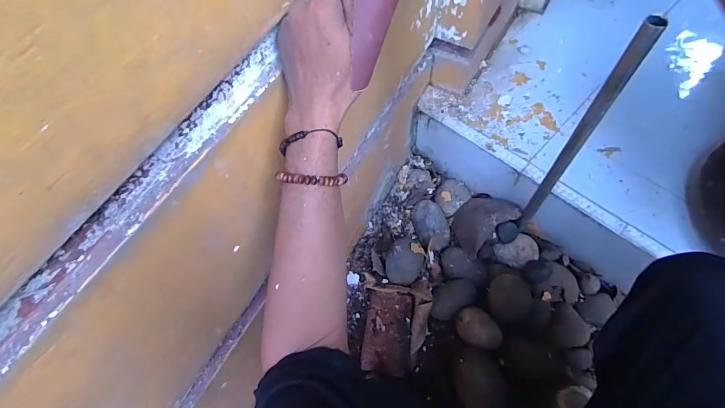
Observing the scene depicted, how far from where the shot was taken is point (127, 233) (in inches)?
11.99

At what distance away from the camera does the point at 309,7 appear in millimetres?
328

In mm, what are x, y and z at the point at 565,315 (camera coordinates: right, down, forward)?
(402, 222, 780)

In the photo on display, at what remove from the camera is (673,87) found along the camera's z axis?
78.2 cm

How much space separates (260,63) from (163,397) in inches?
14.85

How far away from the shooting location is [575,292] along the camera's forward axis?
0.807 meters

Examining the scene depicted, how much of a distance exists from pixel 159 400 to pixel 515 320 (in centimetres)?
61.0

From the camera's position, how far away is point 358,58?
13.45 inches

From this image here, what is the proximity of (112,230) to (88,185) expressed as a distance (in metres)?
0.063

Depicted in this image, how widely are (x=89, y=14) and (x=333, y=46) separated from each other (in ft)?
0.574

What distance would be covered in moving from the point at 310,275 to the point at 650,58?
845 mm

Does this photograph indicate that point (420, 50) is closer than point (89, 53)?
No

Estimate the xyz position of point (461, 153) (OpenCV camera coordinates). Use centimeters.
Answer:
(21.8, -11.2, 86.6)

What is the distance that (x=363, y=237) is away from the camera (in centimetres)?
89.6

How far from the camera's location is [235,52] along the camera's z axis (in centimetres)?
32.4

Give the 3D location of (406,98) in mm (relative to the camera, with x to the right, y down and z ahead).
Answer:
(87, -210, 785)

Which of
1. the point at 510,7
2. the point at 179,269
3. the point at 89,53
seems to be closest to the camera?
the point at 89,53

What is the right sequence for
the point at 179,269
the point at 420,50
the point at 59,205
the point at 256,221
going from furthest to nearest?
the point at 420,50 → the point at 256,221 → the point at 179,269 → the point at 59,205

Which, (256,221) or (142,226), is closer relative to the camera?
(142,226)

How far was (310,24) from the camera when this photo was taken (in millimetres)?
332

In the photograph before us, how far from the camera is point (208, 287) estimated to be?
43.9 cm

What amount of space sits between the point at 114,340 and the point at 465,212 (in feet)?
2.309

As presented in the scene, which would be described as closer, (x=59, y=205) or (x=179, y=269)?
(x=59, y=205)
